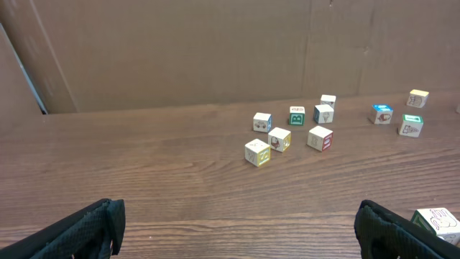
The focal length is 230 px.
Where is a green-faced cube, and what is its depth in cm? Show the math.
Location: (297, 110)
Endpoints: (296, 106), (296, 124)
Apparent size = 124 - 106 = 18 px
Physical size ~ 3.8 cm
Depth = focal length * physical size / apparent size = 230 * 3.8 / 18 = 48.6 cm
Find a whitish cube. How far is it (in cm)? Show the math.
Location: (256, 147)
Endpoints: (257, 139), (257, 166)
Apparent size = 166 - 139 = 27 px
Physical size ~ 4.5 cm
Depth = focal length * physical size / apparent size = 230 * 4.5 / 27 = 38.3 cm
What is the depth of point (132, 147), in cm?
46.1
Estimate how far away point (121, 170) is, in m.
0.400
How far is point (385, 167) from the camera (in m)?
0.363
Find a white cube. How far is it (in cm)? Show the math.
Location: (278, 135)
Endpoints: (268, 139), (290, 139)
Apparent size = 290 - 268 = 22 px
Physical size ~ 4.0 cm
Depth = focal length * physical size / apparent size = 230 * 4.0 / 22 = 41.8 cm
